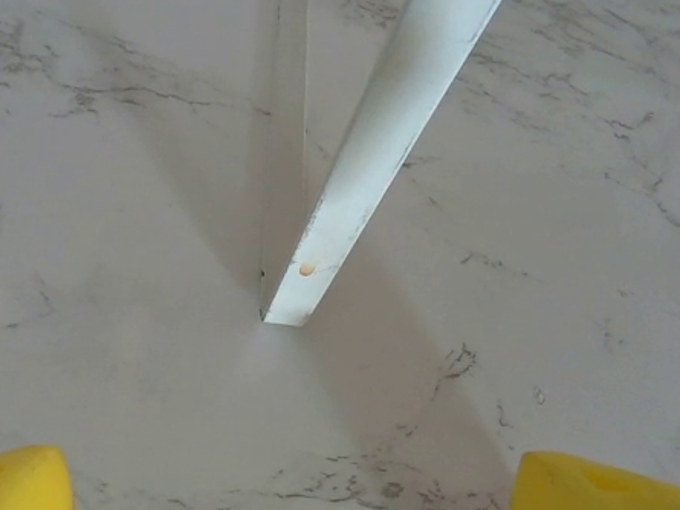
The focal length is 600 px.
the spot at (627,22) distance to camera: 11.7 in
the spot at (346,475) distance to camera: 6.1 in
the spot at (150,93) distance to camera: 7.6 in
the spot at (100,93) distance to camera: 7.3 in
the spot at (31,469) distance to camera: 3.0 in
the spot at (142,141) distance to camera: 7.2 in
